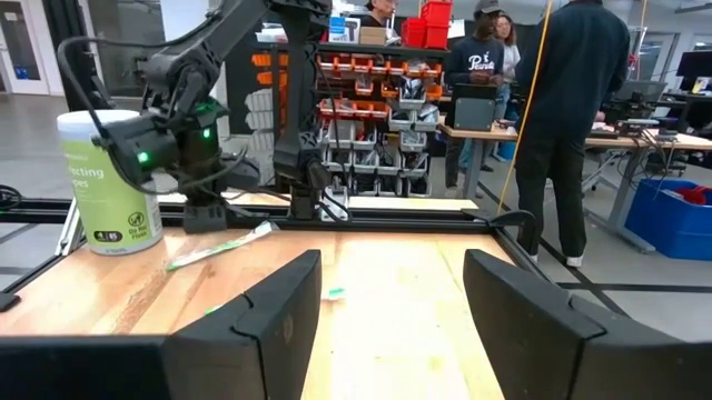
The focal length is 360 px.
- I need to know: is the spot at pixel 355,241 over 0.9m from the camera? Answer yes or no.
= No.
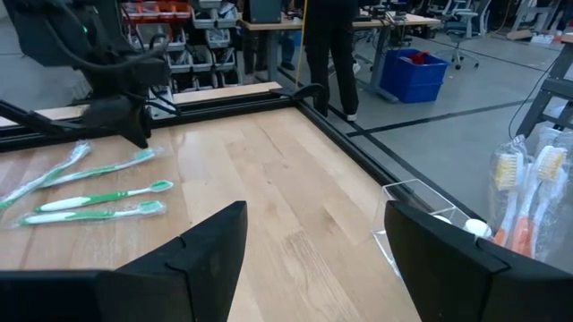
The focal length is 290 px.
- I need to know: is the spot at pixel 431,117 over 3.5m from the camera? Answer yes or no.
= No.
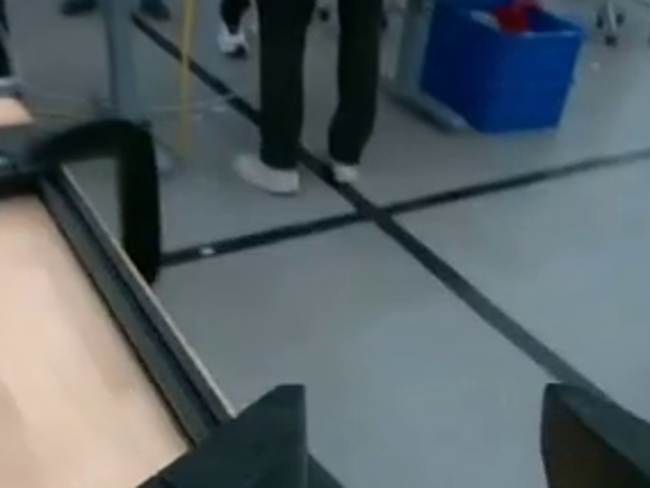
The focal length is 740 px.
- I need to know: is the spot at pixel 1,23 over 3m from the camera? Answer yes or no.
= No.
